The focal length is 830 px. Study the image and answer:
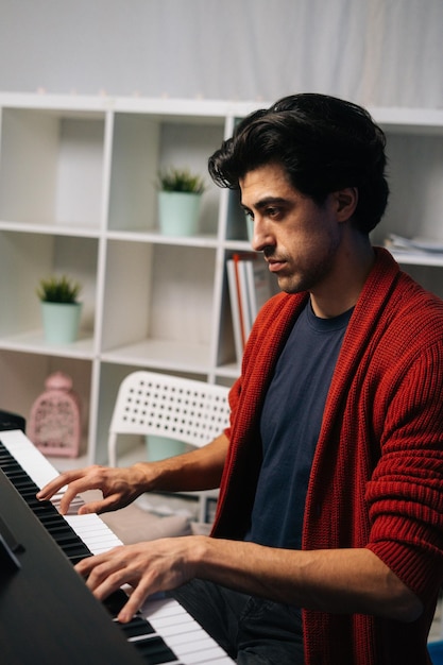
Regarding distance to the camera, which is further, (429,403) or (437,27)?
(437,27)

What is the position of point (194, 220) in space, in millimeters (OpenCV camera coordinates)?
(-85, -358, 2652)

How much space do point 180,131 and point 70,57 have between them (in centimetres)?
46

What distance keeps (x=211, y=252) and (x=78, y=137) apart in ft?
2.08

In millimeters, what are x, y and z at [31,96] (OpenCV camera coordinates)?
(-602, -748, 2631)

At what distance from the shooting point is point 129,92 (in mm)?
2824

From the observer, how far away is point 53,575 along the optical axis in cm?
102

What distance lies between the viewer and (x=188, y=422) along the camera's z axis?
2287 mm

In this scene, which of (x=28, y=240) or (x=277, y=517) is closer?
(x=277, y=517)

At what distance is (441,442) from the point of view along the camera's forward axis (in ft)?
3.88

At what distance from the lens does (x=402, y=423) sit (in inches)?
48.1

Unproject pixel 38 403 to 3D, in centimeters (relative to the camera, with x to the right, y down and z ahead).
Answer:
(-61, 23, 276)

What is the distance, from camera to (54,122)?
292cm

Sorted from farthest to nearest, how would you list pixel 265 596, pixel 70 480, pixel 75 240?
pixel 75 240 > pixel 70 480 > pixel 265 596

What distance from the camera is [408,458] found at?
1.18m

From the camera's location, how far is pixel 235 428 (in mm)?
1612

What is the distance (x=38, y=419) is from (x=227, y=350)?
2.24 feet

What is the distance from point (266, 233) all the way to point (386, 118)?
108 centimetres

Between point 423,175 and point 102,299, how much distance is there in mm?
1088

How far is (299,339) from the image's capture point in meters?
1.59

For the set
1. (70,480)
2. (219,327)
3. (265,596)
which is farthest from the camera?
(219,327)

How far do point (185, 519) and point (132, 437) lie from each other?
0.77 metres

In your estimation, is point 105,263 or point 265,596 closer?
point 265,596
